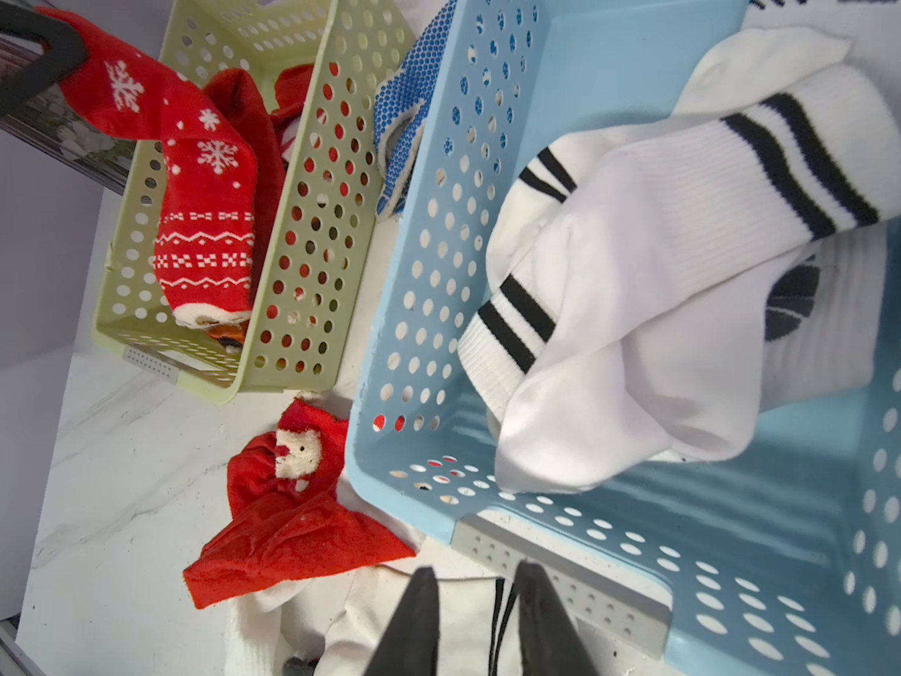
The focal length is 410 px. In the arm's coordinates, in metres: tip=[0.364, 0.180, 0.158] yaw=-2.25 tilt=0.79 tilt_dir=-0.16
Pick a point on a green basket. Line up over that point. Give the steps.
Green basket: pixel (353, 36)
Spot straight below the gripper: (575, 521)
Offset right in the picture ≈ -0.124 m
Offset up in the picture ≈ 0.270 m
Picture right, in the arm's axes = (cos(yaw), sin(yaw)) = (cos(-2.25), sin(-2.25)) = (-0.628, -0.778)
Picture up, in the arm's axes = (-sin(yaw), cos(yaw)) = (0.778, -0.628)
Move = offset right × picture right + offset up × picture up = -0.124 × (-0.628, -0.778) + 0.270 × (0.778, -0.628) = (0.288, -0.073) m
Target = tip + move = (0.364, 0.180) + (0.288, -0.073) = (0.652, 0.107) m
Distance to move = √(0.288² + (-0.073)²) = 0.297 m
Already lined up (within 0.02 m)? 0.297 ≥ 0.02, so no
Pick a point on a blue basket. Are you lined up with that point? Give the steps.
Blue basket: pixel (830, 554)
Spot straight below the gripper: (575, 521)
Offset right in the picture ≈ 0.098 m
Offset up in the picture ≈ -0.010 m
Picture right, in the arm's axes = (cos(yaw), sin(yaw)) = (cos(-2.25), sin(-2.25)) = (-0.628, -0.778)
Picture up, in the arm's axes = (-sin(yaw), cos(yaw)) = (0.778, -0.628)
Move = offset right × picture right + offset up × picture up = 0.098 × (-0.628, -0.778) + (-0.010) × (0.778, -0.628) = (-0.069, -0.070) m
Target = tip + move = (0.364, 0.180) + (-0.069, -0.070) = (0.295, 0.110) m
Distance to move = √((-0.069)² + (-0.070)²) = 0.098 m
Lined up (within 0.02 m)? 0.098 ≥ 0.02, so no
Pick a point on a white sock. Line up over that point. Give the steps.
White sock: pixel (713, 216)
Spot straight below the gripper: (575, 521)
Offset right in the picture ≈ 0.064 m
Offset up in the picture ≈ 0.116 m
Picture right, in the arm's axes = (cos(yaw), sin(yaw)) = (cos(-2.25), sin(-2.25)) = (-0.628, -0.778)
Picture up, in the arm's axes = (-sin(yaw), cos(yaw)) = (0.778, -0.628)
Move = offset right × picture right + offset up × picture up = 0.064 × (-0.628, -0.778) + 0.116 × (0.778, -0.628) = (0.050, -0.123) m
Target = tip + move = (0.364, 0.180) + (0.050, -0.123) = (0.414, 0.057) m
Distance to move = √(0.050² + (-0.123)²) = 0.133 m
Already lined up (within 0.02 m)? 0.133 ≥ 0.02, so no
